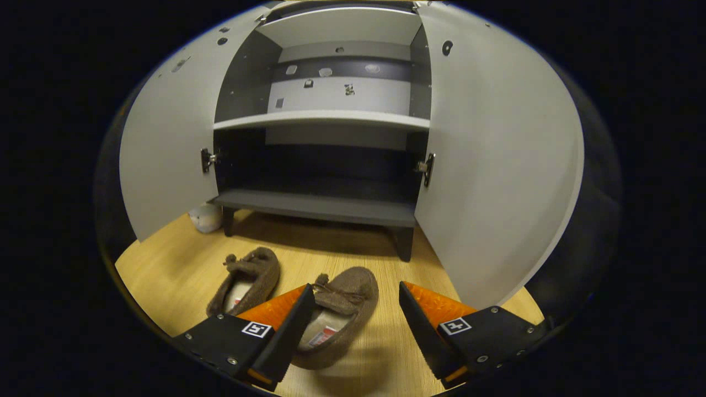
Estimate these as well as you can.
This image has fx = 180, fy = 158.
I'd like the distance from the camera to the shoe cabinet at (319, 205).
329 mm
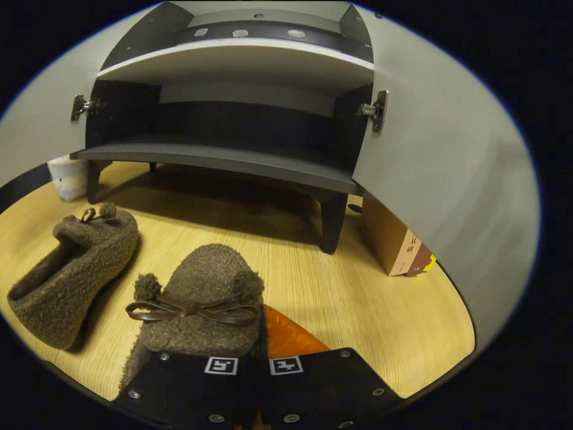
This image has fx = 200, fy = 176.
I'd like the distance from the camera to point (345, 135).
322 mm
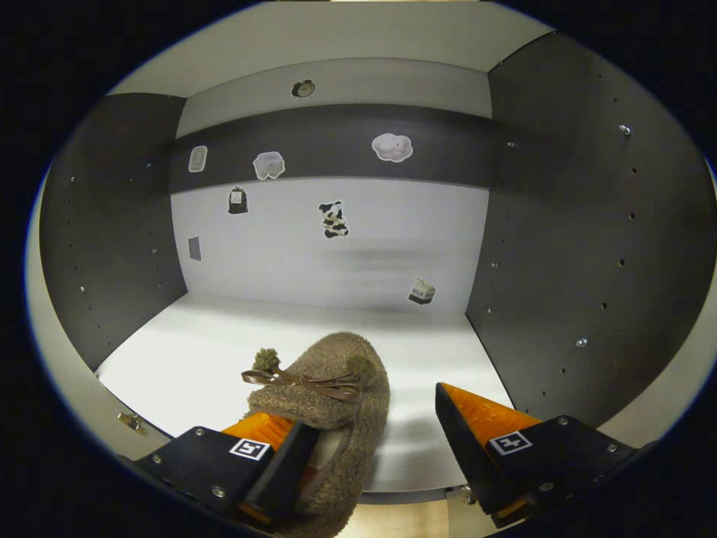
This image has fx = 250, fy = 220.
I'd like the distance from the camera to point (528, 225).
184 mm
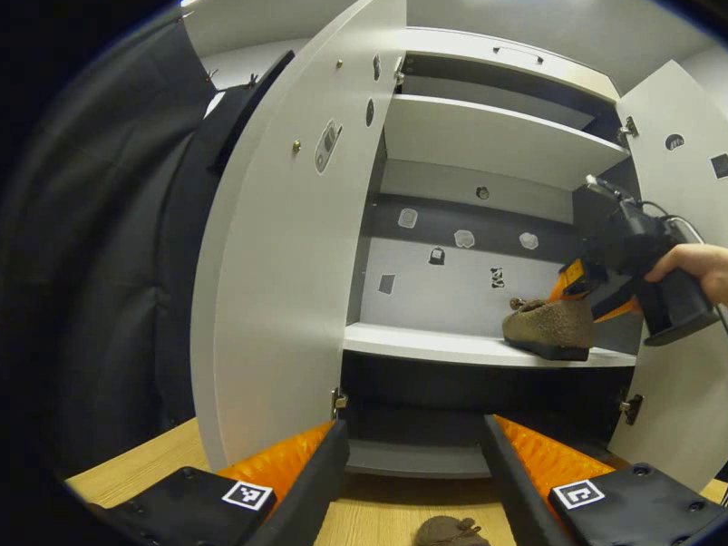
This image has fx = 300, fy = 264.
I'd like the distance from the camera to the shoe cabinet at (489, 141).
504 mm
